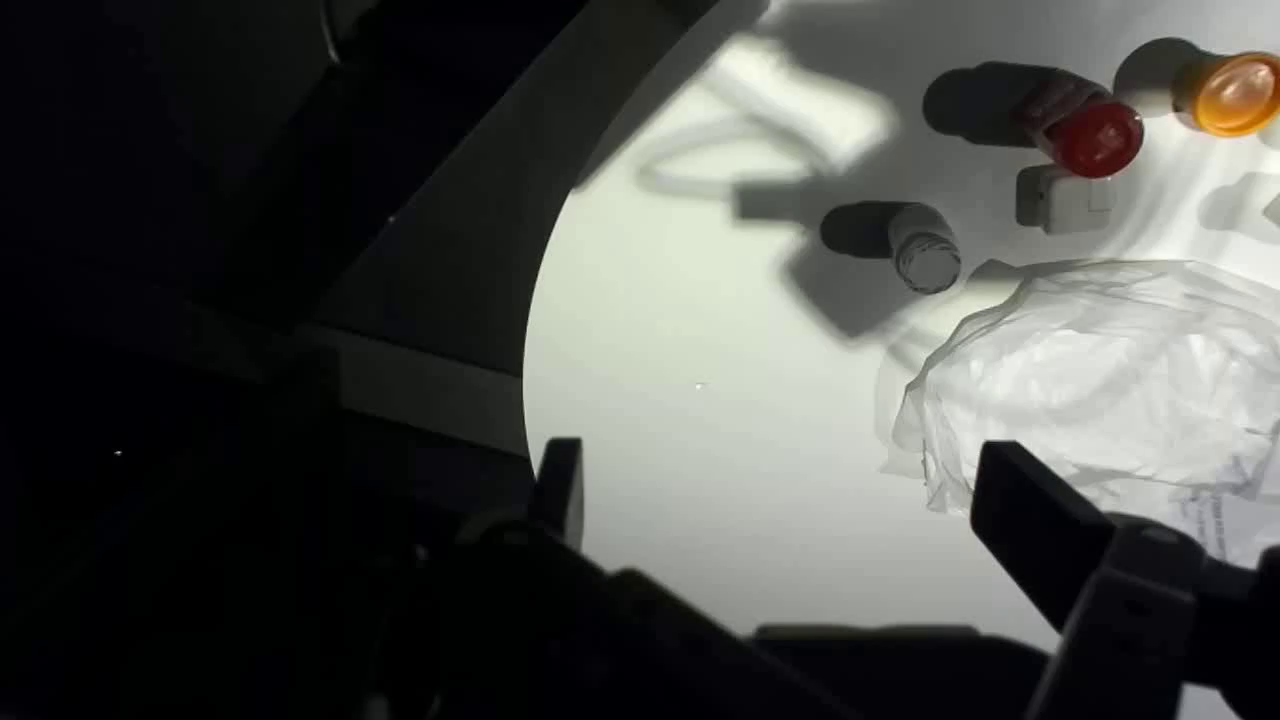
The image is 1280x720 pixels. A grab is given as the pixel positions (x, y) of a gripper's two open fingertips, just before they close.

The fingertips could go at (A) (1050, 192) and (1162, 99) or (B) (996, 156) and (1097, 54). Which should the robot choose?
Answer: A

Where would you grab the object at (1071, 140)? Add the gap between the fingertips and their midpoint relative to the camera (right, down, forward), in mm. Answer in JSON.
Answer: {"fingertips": [[1046, 177], [1132, 85]], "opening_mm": 67, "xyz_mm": [280, -146, 463]}

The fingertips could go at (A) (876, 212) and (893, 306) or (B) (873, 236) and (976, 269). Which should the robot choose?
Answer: B

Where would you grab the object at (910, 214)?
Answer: [[880, 267], [970, 235]]

